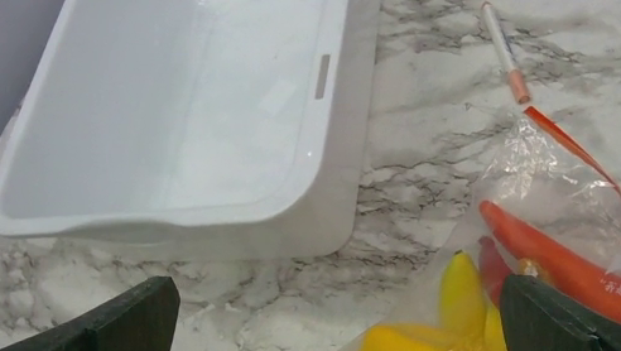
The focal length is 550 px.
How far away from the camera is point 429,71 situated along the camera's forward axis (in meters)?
0.535

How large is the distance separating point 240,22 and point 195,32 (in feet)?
0.207

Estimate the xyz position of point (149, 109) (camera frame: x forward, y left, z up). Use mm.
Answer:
(639, 178, 73)

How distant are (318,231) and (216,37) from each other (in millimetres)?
360

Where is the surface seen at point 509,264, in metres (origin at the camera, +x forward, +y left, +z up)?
(0.357, -0.135, -0.060)

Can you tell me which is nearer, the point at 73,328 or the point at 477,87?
the point at 73,328

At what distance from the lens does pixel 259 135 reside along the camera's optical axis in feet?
1.931

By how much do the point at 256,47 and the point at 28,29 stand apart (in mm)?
417

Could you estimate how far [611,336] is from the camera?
9.2 centimetres

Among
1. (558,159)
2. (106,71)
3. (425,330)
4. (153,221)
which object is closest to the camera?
(425,330)

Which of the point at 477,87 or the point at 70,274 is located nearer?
the point at 477,87

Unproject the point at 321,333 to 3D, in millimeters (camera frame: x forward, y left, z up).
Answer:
(456, -10, -134)

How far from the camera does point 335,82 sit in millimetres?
381

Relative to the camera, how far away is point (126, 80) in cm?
62.1

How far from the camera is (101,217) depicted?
41.7 cm

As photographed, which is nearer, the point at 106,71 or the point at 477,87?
the point at 477,87

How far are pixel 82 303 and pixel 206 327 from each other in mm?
165

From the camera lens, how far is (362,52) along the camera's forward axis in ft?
1.670

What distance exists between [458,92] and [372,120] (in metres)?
0.086

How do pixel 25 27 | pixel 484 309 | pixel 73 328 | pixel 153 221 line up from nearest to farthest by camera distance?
pixel 73 328
pixel 484 309
pixel 153 221
pixel 25 27

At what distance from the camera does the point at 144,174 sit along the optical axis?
61.2 cm

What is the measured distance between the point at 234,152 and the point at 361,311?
23.4 cm

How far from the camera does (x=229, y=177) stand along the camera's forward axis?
58.0 centimetres
